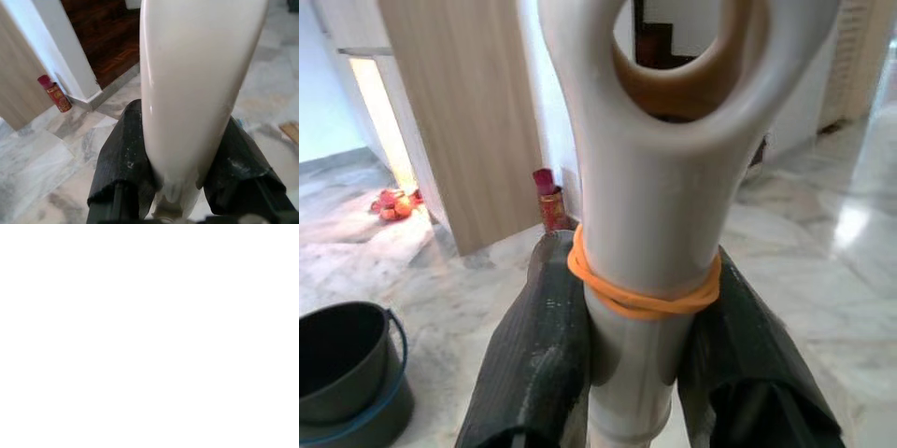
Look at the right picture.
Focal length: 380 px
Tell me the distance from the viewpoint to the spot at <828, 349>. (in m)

0.999 m

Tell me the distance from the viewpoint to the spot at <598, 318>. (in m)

0.064 m

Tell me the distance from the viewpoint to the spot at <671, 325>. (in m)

0.063 m

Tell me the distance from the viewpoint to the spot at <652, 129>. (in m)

0.063 m

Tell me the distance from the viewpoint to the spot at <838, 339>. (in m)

1.023 m

